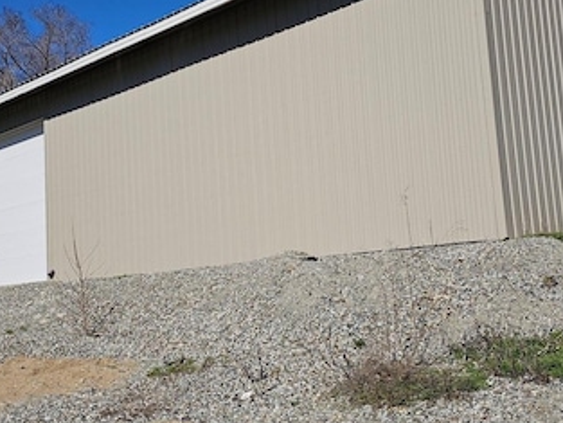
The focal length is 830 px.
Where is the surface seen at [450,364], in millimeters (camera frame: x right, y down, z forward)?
(1467, 1323, 7198)

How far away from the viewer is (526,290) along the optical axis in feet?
28.6

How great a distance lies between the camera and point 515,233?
10.6 m

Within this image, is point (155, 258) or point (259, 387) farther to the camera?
point (155, 258)

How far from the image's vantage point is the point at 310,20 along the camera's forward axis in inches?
508

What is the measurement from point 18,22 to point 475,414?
43.0 metres

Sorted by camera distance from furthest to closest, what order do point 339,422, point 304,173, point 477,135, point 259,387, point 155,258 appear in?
1. point 155,258
2. point 304,173
3. point 477,135
4. point 259,387
5. point 339,422

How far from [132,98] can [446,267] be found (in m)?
8.63

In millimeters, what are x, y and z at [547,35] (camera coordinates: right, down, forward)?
(3966, -2627, 12200)

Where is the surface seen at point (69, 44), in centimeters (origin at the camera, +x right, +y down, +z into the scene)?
(-1135, -896, 4420)

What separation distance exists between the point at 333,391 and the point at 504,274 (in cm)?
317

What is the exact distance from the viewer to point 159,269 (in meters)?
15.6

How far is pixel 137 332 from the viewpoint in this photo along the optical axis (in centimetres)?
1044

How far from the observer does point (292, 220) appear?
13.0m

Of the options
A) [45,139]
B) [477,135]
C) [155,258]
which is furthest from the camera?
[45,139]

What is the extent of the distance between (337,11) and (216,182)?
3.72 meters

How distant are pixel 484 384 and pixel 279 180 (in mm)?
7146

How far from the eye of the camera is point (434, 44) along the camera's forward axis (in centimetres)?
1128

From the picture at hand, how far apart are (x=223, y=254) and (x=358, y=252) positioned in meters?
3.11

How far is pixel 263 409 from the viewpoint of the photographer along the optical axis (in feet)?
22.5

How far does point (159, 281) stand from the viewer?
43.7 feet

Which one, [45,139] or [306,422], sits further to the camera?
[45,139]

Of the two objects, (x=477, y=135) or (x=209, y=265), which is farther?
(x=209, y=265)
